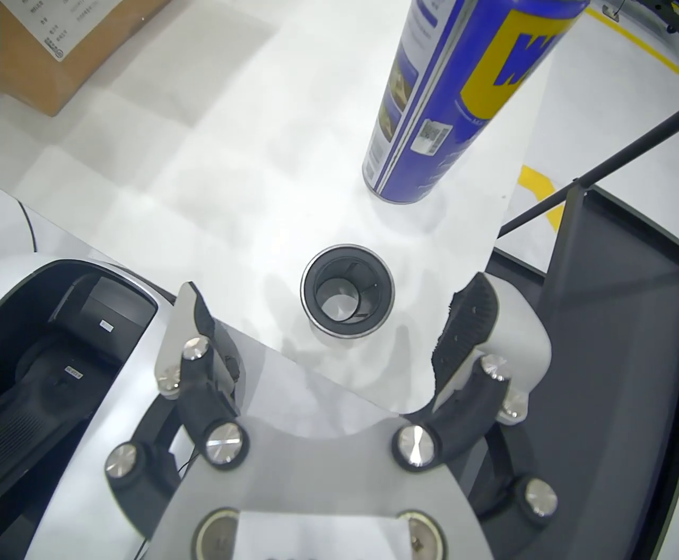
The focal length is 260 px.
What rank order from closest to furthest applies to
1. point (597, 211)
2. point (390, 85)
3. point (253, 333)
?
point (390, 85), point (253, 333), point (597, 211)

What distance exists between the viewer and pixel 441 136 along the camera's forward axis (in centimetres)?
13.4

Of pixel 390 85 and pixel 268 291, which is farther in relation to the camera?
pixel 268 291

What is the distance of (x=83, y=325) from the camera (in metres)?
0.536

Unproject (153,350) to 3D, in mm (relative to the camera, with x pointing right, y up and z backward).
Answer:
(-306, -137, -447)

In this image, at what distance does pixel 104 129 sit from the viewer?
0.232 m

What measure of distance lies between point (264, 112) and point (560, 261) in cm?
52.3

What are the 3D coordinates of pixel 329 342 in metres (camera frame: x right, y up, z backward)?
(0.002, -0.055, -0.199)

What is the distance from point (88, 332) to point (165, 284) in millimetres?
518

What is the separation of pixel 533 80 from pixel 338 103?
0.223 metres

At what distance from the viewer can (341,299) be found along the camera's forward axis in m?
0.204

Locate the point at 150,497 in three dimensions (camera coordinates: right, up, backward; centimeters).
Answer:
(-4.4, -5.7, -6.1)

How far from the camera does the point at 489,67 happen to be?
0.094m

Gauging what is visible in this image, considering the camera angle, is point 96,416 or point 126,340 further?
point 126,340

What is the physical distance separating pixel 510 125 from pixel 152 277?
1.189 ft

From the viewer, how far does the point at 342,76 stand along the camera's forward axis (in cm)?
24.6

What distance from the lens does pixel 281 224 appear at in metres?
0.216

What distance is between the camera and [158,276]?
8.11 inches

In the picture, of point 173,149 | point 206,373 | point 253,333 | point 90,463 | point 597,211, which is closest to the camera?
point 206,373

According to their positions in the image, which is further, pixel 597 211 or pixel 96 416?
pixel 597 211

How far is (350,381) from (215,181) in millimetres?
203

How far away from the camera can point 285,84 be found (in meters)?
0.244

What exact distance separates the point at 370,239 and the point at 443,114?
108mm
